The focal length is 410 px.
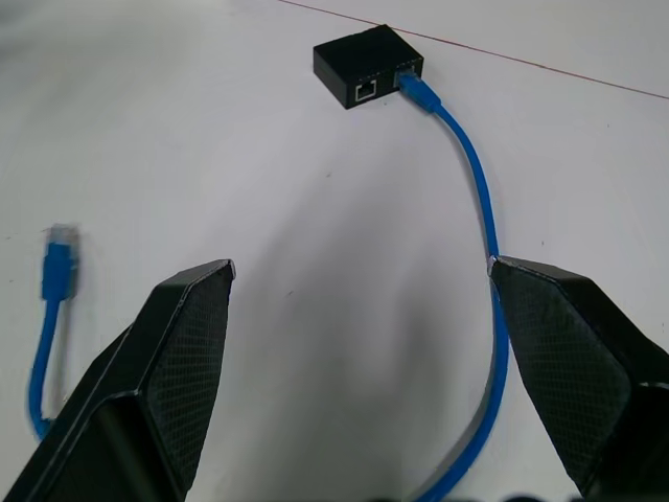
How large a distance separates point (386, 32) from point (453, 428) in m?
0.227

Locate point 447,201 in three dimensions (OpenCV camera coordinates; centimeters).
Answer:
(6.0, -2.5, 20.9)

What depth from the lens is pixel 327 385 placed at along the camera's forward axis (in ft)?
0.535

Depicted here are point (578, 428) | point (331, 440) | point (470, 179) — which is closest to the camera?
point (578, 428)

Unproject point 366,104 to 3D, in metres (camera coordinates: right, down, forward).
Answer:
(0.023, -0.090, 0.252)

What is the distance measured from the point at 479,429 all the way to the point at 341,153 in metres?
0.152

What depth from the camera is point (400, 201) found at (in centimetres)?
21.1

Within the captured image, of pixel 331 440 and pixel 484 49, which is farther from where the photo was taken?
pixel 484 49

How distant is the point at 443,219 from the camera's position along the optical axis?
204 mm

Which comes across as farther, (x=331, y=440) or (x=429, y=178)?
(x=429, y=178)

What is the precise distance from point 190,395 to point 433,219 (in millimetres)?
158

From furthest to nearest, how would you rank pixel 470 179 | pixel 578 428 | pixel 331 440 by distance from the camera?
pixel 470 179 → pixel 331 440 → pixel 578 428

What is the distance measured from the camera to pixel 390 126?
0.241 meters

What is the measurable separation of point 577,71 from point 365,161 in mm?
170

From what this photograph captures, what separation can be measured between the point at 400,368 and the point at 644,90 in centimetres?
25.0

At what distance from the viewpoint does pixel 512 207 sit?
0.205m

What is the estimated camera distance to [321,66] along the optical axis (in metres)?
0.252

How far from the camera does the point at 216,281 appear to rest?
8.9cm

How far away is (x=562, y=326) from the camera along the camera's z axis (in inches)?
2.84

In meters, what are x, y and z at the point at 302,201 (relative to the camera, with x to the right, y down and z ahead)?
(-0.014, -0.026, 0.214)

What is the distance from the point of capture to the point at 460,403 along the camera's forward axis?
158 mm

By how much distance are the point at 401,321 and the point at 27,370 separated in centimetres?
15.5
